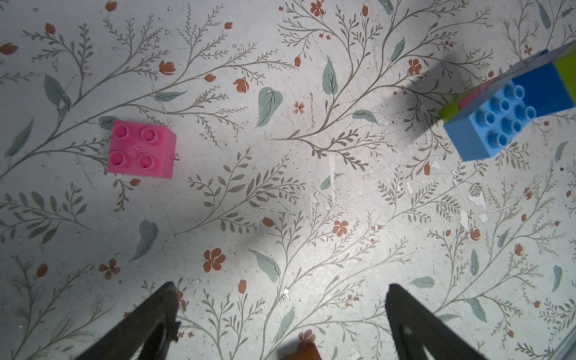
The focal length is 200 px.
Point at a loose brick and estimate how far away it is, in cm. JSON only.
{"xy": [142, 150], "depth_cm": 13.0}
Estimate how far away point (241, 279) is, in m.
0.15
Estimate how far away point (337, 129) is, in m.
0.18
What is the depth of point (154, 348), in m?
0.08
